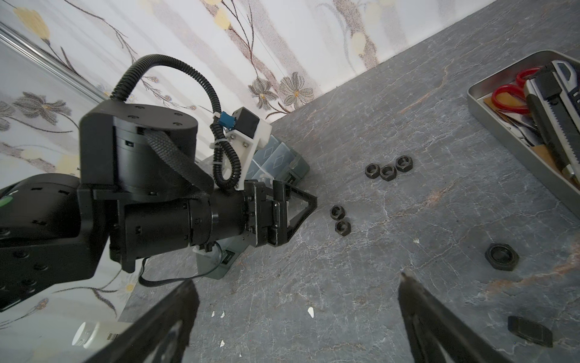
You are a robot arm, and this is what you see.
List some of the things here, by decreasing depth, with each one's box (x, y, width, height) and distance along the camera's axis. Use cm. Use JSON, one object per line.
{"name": "white bottle", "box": [72, 321, 59, 29], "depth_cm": 45.1}
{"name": "black hex nut", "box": [365, 163, 15, 16], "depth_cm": 33.5}
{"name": "black hex nut", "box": [330, 204, 16, 17], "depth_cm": 33.4}
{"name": "black hex nut", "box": [380, 165, 17, 16], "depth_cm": 31.6}
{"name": "black hex nut", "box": [335, 220, 16, 17], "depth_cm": 31.3}
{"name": "black hex nut", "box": [395, 155, 18, 17], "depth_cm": 30.7}
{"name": "red handled scissors", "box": [491, 67, 50, 47], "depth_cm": 25.6}
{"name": "black hex nut", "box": [485, 244, 34, 27], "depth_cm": 19.4}
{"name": "black hex nut", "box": [508, 316, 45, 32], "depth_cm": 15.4}

